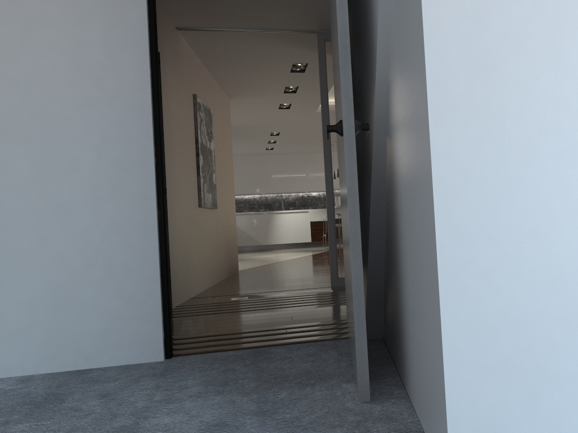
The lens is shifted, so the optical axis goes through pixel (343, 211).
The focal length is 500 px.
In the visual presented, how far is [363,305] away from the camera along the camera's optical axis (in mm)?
1709

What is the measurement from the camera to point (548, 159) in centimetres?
115

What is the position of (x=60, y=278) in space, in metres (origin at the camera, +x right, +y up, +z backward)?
(-1.32, -0.31, -2.32)

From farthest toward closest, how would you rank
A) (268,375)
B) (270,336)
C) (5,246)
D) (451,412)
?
(270,336) > (5,246) > (268,375) > (451,412)

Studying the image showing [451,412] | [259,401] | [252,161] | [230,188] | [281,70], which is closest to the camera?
[451,412]

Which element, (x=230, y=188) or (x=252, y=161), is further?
(x=252, y=161)

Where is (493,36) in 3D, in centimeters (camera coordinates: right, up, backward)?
(35, 40, -115)

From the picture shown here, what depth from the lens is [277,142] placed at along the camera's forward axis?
37.0ft

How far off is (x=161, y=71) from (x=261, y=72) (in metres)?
2.11

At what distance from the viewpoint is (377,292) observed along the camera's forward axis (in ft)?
7.96

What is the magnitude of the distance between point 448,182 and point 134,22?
2.00m

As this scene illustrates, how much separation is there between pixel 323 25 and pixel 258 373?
141 inches

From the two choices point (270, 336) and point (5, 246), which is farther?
point (270, 336)

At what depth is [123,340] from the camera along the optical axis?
7.77 feet

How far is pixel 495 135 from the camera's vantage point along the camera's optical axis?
114cm

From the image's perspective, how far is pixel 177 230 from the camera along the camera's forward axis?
14.0ft

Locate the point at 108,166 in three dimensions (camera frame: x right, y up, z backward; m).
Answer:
(-1.13, 0.22, -2.38)

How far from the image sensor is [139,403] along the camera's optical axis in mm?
1820

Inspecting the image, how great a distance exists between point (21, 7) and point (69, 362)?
1680 millimetres

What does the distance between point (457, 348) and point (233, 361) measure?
147cm

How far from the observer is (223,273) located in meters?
6.12

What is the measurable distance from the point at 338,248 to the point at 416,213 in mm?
3494

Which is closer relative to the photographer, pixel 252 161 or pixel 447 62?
pixel 447 62
